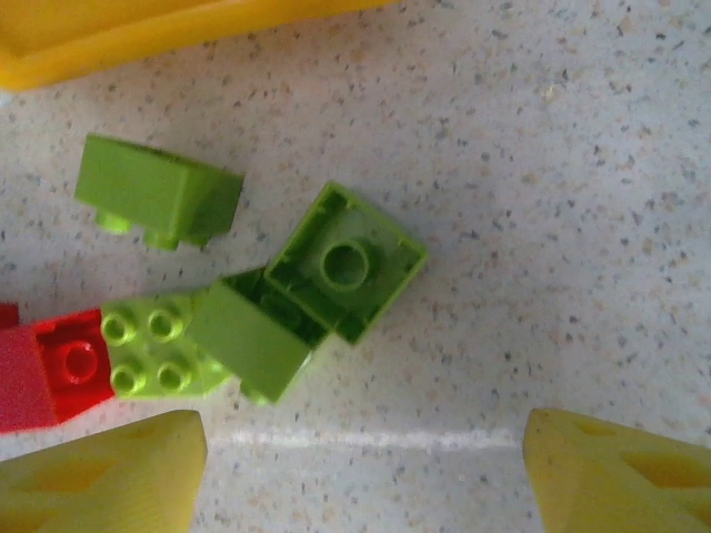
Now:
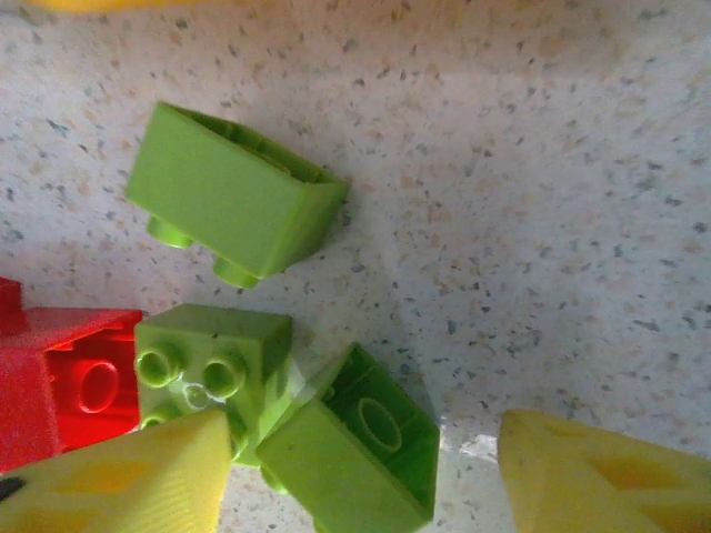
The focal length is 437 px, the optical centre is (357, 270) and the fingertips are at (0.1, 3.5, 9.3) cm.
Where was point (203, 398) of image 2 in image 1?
[156, 347]
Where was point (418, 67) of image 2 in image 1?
[274, 85]
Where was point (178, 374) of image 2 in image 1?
[133, 331]
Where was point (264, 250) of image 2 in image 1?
[169, 212]
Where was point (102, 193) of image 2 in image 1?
[71, 221]
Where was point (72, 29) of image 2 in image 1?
[36, 106]
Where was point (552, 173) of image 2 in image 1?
[379, 139]
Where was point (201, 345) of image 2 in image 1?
[147, 306]
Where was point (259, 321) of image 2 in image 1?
[193, 288]
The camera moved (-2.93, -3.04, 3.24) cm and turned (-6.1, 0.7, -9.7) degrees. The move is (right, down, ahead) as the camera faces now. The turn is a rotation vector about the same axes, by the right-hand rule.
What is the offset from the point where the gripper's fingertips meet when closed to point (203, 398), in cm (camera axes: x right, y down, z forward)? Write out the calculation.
Same point in image 1: (156, 347)
Lens distortion: small
With the camera's turn undone = (156, 347) rotated by (6.1, -0.7, 9.7) degrees = (145, 265)
Disparity in y = 265 − 398 = -133 px
Pixels from centre = 265 − 270 = -5 px
Depth = (focal length × move down − pixels from centre × move ahead) ÷ disparity = (437 × (-3.04) − (-5) × 3.24) ÷ (-133) = (-1328.48 − (-16.2)) ÷ (-133) = -1312.28 ÷ (-133) = 9.9 cm
Right of the camera = (x − centre x) × depth ÷ focal length = (203 − 357) × 9.9 ÷ 437 = -3.5 cm
Down from the camera = (y − centre y) × depth ÷ focal length = (398 − 270) × 9.9 ÷ 437 = 2.9 cm
Offset = (right, down, depth) − fingertips = (-3.5, 2.9, 9.9) − (0.1, 3.5, 9.3) = (-3.6, -0.6, 0.6) cm
If I closed now, would that point be between the fingertips? maybe
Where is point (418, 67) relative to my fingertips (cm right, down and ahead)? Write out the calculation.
Same point in image 1: (274, 85)
Lens distortion: small
With the camera's turn undone = (274, 85) rotated by (6.1, -0.7, 9.7) degrees = (302, 14)
Disparity in x = 302 − 418 = -116 px
Pixels from centre = 302 − 357 = -55 px
Depth = (focal length × move right − pixels from centre × move ahead) ÷ disparity = (437 × (-2.93) − (-55) × 3.24) ÷ (-116) = (-1280.41 − (-178.2)) ÷ (-116) = -1102.21 ÷ (-116) = 9.5 cm
Right of the camera = (x − centre x) × depth ÷ focal length = (418 − 357) × 9.5 ÷ 437 = 1.3 cm
Down from the camera = (y − centre y) × depth ÷ focal length = (67 − 270) × 9.5 ÷ 437 = -4.4 cm
Offset = (right, down, depth) − fingertips = (1.3, -4.4, 9.5) − (0.1, 3.5, 9.3) = (1.2, -7.9, 0.2) cm
If I closed now, would that point be between the fingertips? no
